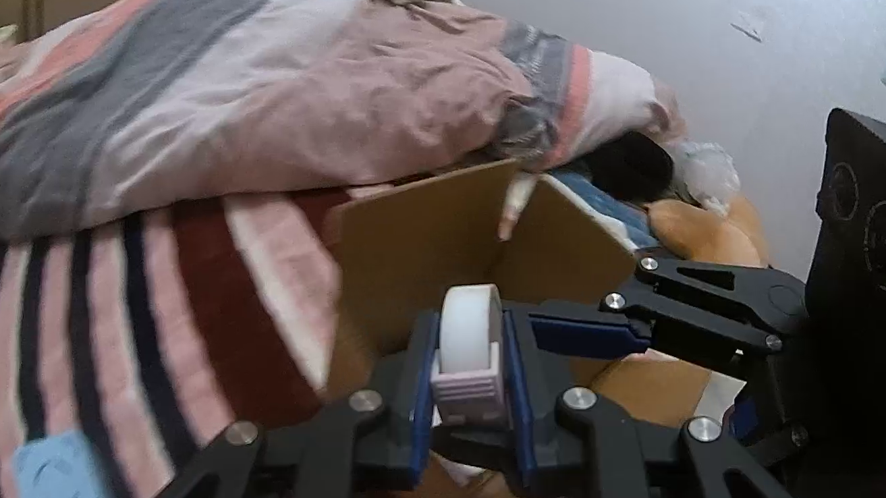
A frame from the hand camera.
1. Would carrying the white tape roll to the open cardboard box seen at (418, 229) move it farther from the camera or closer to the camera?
Farther
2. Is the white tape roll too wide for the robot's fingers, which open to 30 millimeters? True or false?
False
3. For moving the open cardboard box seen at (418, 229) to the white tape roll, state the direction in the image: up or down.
Down
